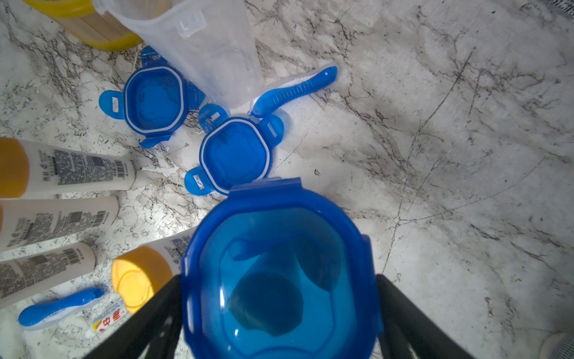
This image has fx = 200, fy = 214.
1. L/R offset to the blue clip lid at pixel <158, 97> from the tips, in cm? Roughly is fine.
Left by 16 centimeters
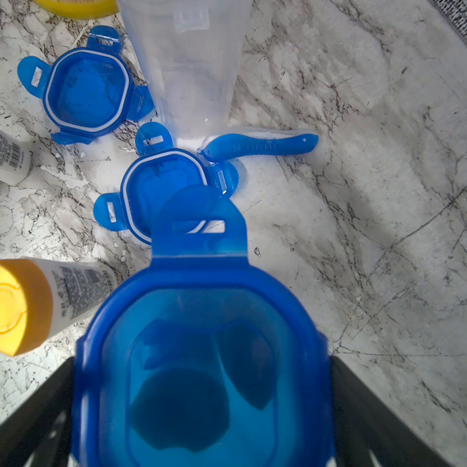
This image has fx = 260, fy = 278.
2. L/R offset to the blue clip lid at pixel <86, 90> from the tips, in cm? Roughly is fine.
Left by 12 centimeters
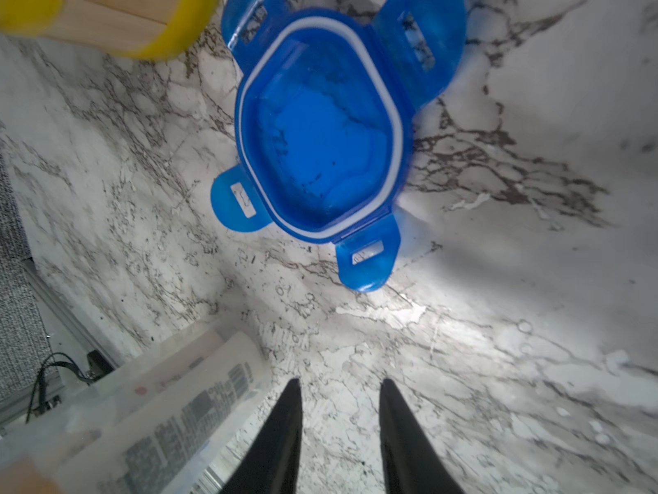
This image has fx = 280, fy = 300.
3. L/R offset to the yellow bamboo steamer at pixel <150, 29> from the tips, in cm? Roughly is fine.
Left by 9 centimeters
